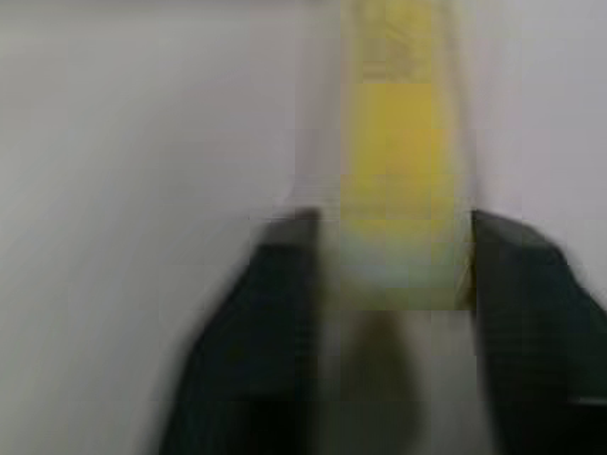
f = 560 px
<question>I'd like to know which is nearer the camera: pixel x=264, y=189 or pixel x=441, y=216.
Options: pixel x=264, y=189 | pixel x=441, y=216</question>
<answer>pixel x=441, y=216</answer>
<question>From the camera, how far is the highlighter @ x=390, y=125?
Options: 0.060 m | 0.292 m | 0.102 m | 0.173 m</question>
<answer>0.102 m</answer>
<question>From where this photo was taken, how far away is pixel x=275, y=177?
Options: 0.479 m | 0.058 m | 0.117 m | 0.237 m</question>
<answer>0.117 m</answer>
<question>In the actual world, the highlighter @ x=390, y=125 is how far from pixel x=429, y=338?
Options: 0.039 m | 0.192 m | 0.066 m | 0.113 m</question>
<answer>0.039 m</answer>
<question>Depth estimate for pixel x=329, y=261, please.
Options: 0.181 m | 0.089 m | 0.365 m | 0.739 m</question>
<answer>0.089 m</answer>
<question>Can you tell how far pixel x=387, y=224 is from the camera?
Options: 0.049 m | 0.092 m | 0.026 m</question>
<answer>0.092 m</answer>
